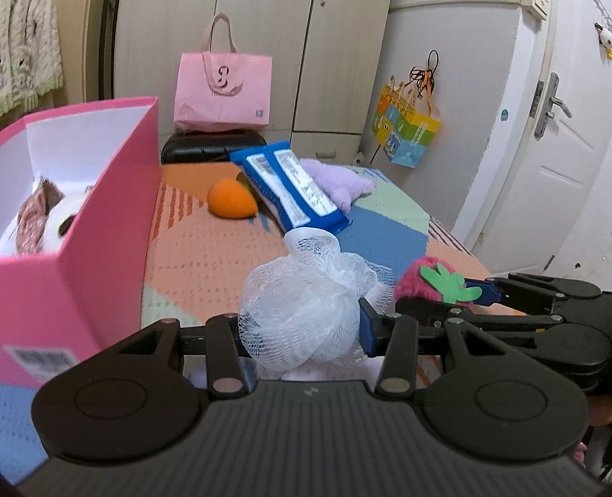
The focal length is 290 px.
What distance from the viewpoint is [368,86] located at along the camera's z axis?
1113mm

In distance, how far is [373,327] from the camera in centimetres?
11.0

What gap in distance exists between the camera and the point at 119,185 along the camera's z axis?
138 millimetres

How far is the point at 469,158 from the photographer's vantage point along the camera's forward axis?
71.9 cm

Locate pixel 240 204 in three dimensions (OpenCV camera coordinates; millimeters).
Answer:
(-69, -32, 281)

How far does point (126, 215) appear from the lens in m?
0.156

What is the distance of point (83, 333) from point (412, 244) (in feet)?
1.020

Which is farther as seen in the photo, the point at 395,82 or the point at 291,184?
the point at 395,82

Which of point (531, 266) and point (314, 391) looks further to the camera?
point (531, 266)

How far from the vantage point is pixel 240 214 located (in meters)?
0.287

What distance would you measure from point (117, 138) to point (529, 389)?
0.400 meters

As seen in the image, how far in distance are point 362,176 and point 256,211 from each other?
230 millimetres

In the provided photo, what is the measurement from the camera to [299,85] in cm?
100.7

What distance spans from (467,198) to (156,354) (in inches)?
34.18

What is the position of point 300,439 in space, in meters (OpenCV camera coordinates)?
(-0.002, 0.037, 0.043)

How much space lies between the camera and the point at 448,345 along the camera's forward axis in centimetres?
8.0

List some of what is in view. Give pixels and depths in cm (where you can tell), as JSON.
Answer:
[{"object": "pink fluffy strawberry toy", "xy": [420, 275], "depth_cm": 17.4}, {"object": "purple plush", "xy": [337, 179], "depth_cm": 32.9}, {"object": "orange ball", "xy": [229, 199], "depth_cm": 27.6}, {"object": "white plush toy", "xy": [57, 221]}, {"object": "pink box", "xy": [95, 237], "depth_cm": 10.0}, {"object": "blue packet", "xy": [294, 187], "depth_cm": 29.6}]

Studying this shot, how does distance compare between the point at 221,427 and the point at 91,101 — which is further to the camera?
the point at 91,101
